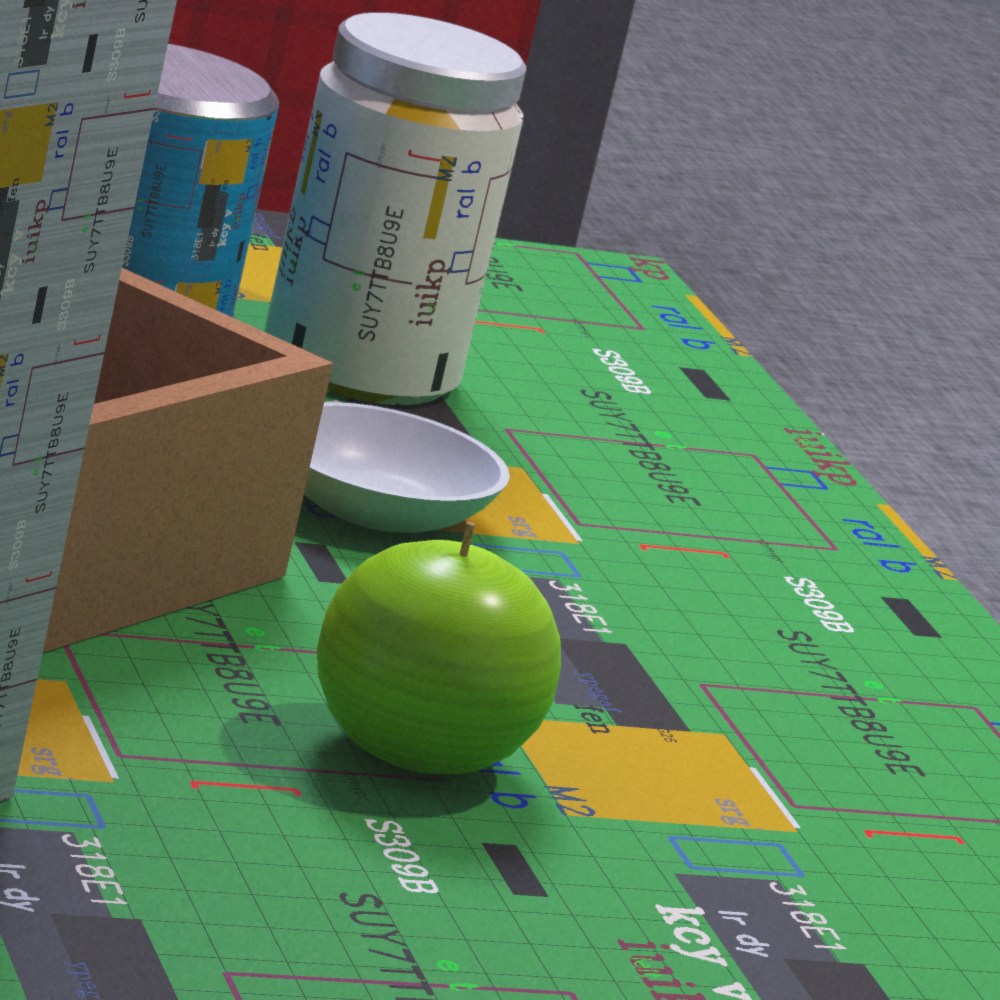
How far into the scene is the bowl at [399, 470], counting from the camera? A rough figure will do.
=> ~1.6 m
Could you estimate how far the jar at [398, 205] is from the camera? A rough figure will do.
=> ~1.6 m
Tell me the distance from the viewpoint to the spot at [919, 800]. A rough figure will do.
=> ~1.4 m
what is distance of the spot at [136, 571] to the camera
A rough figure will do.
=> ~1.4 m
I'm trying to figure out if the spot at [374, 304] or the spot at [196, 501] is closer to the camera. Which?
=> The spot at [196, 501]
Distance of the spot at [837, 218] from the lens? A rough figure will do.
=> ~5.4 m
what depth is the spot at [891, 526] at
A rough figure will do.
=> ~1.7 m
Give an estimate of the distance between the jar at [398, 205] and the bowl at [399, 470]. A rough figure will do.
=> ~0.1 m
